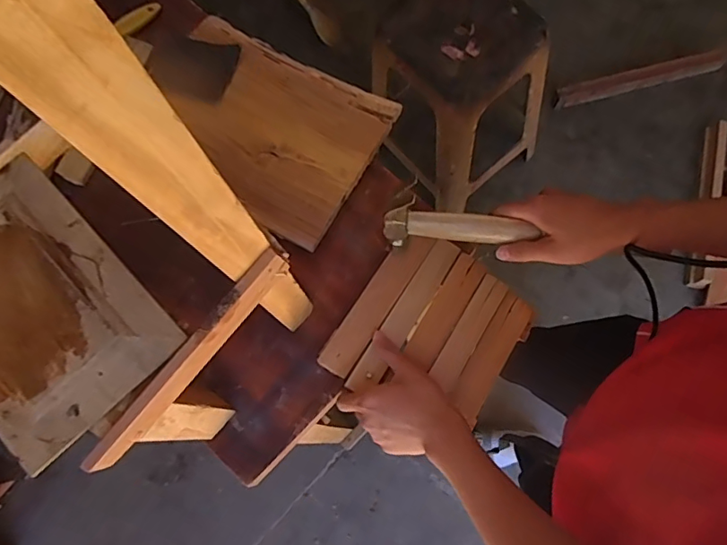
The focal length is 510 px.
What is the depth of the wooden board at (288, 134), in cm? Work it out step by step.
Opposite edges: (146, 61), (367, 168)
Physical size ≈ 31.9 cm
Apparent size = √((367 − 146)² + (168 − 61)²) = 246 px
Depth = focal length × physical size / apparent size = 510 × 31.9 / 246 = 66.1 cm
